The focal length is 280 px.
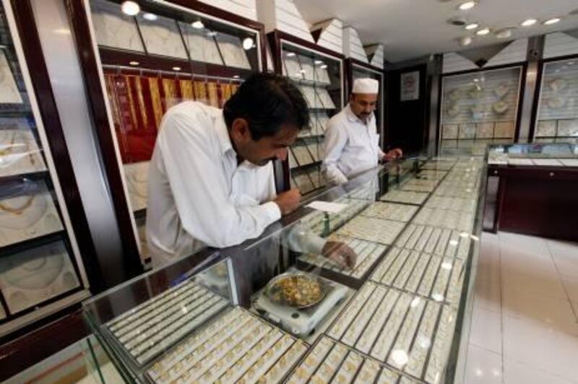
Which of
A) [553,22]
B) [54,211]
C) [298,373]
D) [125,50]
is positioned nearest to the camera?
[298,373]

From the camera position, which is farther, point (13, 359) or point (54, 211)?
point (54, 211)

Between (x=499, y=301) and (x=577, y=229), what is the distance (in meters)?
1.72

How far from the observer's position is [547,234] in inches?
124

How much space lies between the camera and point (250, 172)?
1.16 m

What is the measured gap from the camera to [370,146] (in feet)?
8.54

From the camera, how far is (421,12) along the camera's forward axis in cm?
319

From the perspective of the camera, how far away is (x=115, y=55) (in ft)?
5.35

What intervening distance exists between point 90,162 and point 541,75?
251 inches

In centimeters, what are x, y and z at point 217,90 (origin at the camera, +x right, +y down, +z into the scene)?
(-58, -82, 223)

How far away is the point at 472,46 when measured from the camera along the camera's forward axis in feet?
16.3

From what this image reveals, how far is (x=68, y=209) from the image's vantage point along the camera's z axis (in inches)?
54.8

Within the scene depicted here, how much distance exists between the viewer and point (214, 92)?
2209 mm

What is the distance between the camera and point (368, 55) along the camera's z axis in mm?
4289

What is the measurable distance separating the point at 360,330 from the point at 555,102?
6195 mm

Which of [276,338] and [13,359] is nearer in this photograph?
[276,338]

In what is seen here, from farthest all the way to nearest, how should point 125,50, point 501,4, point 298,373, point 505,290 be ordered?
point 501,4, point 505,290, point 125,50, point 298,373

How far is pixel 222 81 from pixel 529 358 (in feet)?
9.19

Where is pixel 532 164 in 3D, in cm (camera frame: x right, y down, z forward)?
(266, -30, 303)

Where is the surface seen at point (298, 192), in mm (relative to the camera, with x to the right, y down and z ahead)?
(45, 2, 1269)

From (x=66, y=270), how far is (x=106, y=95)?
984mm

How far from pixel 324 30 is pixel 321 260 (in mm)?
3053

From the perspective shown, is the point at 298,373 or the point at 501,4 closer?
the point at 298,373
